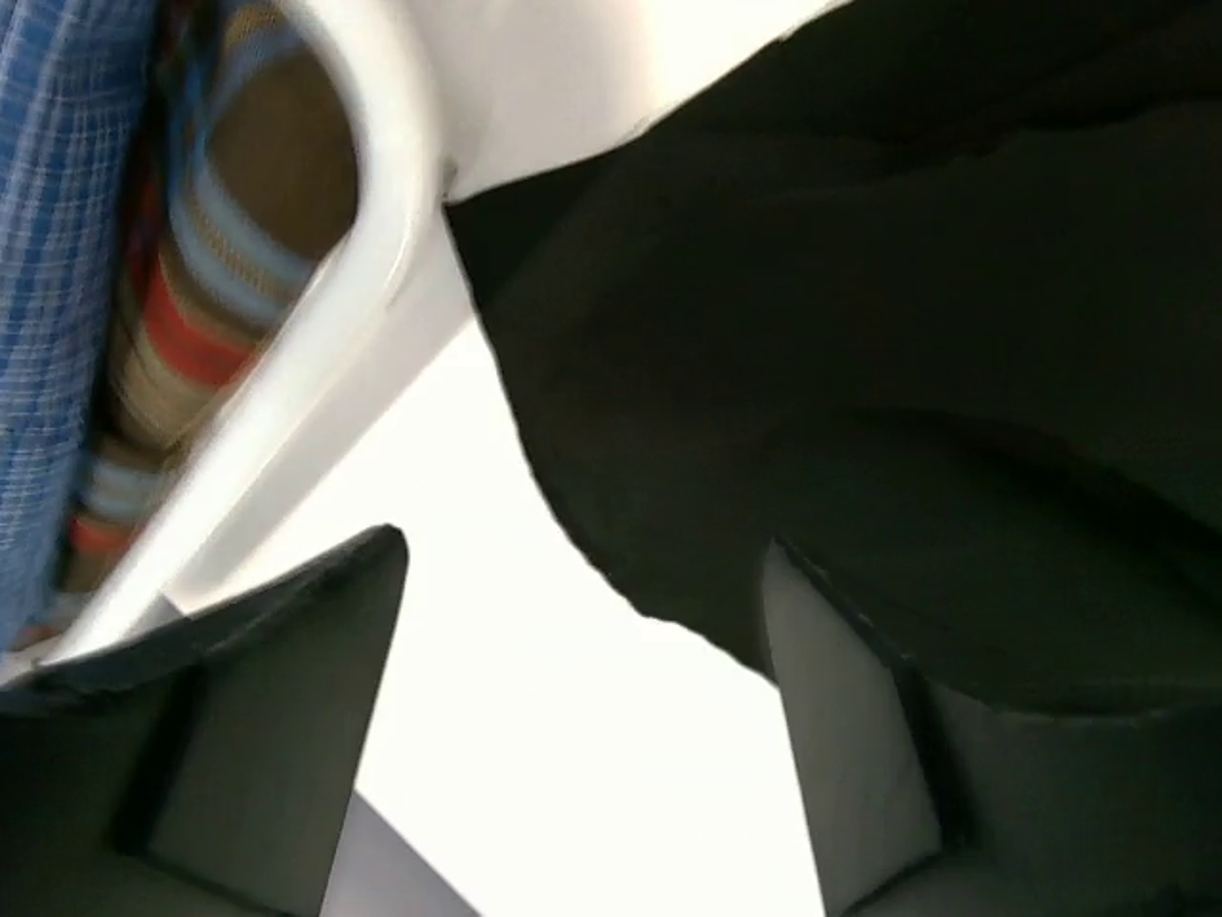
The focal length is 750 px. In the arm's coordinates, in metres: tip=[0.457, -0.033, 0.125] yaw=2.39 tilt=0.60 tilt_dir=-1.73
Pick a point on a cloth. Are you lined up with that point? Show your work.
Cloth: pixel (243, 191)
Going straight down, the gripper lands at: (698, 413)
Gap right in the picture ≈ -0.086 m
Gap up in the picture ≈ 0.065 m
Picture right, in the arm's axes = (cos(yaw), sin(yaw)) = (cos(2.39), sin(2.39)) = (-0.731, 0.683)
Picture up, in the arm's axes = (-sin(yaw), cos(yaw)) = (-0.683, -0.731)
Move = gap right × picture right + gap up × picture up = -0.086 × (-0.731, 0.683) + 0.065 × (-0.683, -0.731) = (0.018, -0.106) m
Goal = tip + move = (0.457, -0.033) + (0.018, -0.106) = (0.475, -0.139) m
Length of the move = √(0.018² + (-0.106)²) = 0.108 m
Lined up (within 0.02 m)? 0.108 ≥ 0.02, so no
